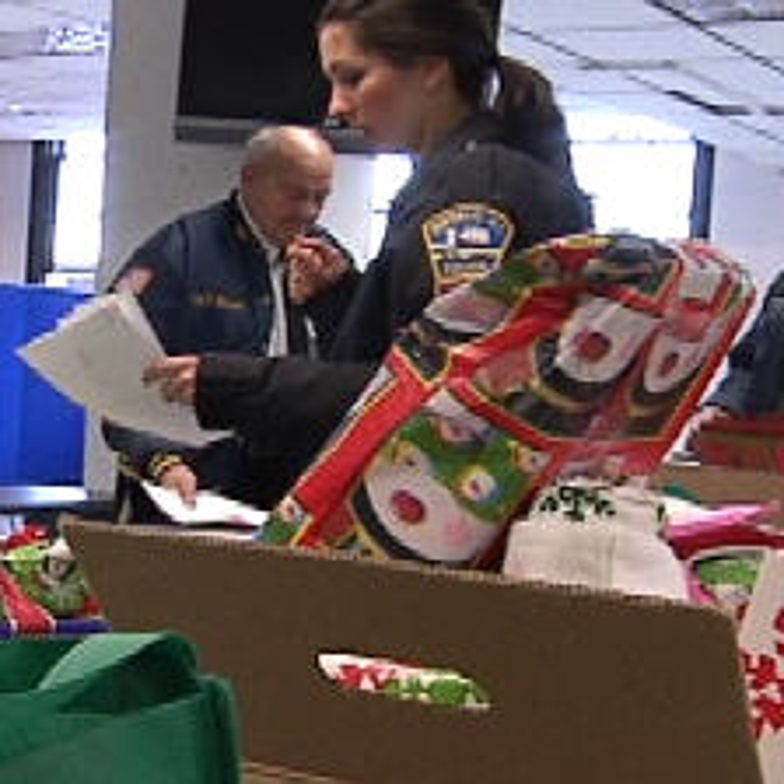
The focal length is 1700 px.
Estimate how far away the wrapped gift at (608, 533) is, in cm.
80.8
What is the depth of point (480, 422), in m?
0.859
